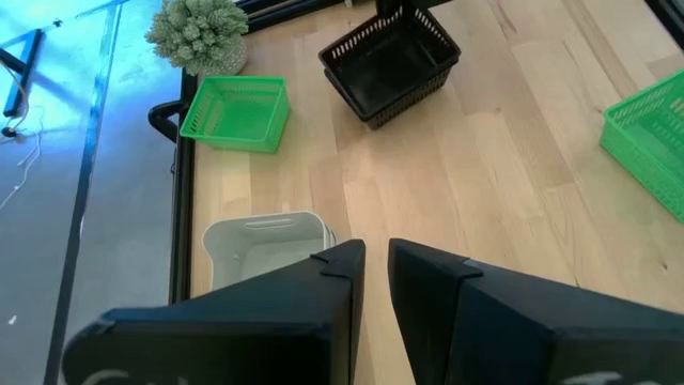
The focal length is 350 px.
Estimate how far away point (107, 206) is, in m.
1.578
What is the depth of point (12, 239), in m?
1.630
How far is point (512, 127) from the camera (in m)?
0.477
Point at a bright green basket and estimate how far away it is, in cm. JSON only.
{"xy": [236, 118], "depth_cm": 60.3}
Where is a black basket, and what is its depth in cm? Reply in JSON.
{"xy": [390, 60], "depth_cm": 55.8}
